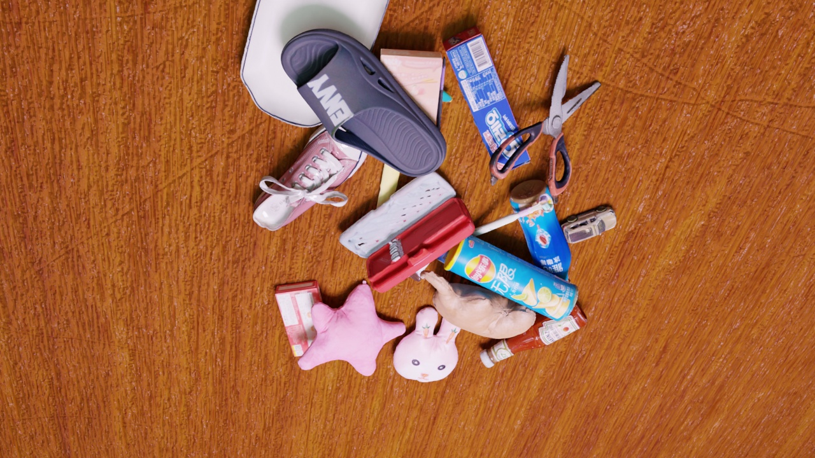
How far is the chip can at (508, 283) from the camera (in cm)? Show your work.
Edge pixels: (450, 249), (574, 307)
True size parallel to the image plane ≈ 22.3 cm
Apparent size = √((574 − 450)² + (307 − 249)²) = 137 px
Focal length ≈ 580 px
Depth = focal length × true size / apparent size = 580 × 22.3 / 137 = 94.4 cm
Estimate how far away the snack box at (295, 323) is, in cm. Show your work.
Edge pixels: (279, 285), (301, 356)
True size parallel to the image plane ≈ 13.6 cm
Apparent size = √((301 − 279)² + (356 − 285)²) = 74 px
Depth = focal length × true size / apparent size = 580 × 13.6 / 74 = 106.6 cm
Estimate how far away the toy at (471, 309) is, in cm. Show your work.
Edge pixels: (420, 275), (536, 319)
True size parallel to the image plane ≈ 21.2 cm
Apparent size = √((536 − 420)² + (319 − 275)²) = 124 px
Depth = focal length × true size / apparent size = 580 × 21.2 / 124 = 99.2 cm
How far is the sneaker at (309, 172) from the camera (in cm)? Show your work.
Edge pixels: (262, 227), (352, 148)
True size parallel to the image plane ≈ 18.2 cm
Apparent size = √((352 − 262)² + (227 − 148)²) = 120 px
Depth = focal length × true size / apparent size = 580 × 18.2 / 120 = 88.0 cm
